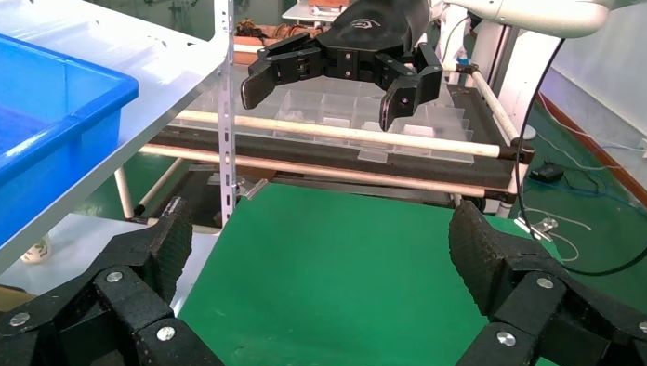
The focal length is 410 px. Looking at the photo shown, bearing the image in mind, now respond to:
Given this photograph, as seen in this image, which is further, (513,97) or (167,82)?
(513,97)

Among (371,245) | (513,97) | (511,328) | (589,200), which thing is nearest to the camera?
(511,328)

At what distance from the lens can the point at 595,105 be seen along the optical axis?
9.724 feet

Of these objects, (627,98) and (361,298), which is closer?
(361,298)

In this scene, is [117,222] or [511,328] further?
[117,222]

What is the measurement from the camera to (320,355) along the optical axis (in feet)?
1.75

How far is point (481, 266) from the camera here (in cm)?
13.5

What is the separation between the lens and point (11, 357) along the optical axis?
0.253ft

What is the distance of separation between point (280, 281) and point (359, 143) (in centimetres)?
50.6

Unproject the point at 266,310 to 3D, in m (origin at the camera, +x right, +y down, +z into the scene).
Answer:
(-0.084, 0.188, 0.586)

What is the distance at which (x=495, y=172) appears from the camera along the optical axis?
983 mm

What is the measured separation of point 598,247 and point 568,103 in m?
1.57

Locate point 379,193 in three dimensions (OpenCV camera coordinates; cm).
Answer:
(14.4, 2.8, 106.2)

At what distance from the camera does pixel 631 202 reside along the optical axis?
8.200 feet

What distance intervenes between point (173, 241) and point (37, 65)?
350 millimetres

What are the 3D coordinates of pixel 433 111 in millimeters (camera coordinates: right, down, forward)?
(317, -206, 1195)

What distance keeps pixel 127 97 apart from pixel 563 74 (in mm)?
3754

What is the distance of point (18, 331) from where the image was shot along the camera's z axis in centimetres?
8.5

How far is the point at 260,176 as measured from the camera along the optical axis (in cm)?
109.9

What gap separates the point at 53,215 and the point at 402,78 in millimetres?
273

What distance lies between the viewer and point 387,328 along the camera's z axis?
58.0 centimetres

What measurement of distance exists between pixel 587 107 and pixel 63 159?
11.531 feet

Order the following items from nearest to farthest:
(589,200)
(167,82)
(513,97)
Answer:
1. (167,82)
2. (513,97)
3. (589,200)
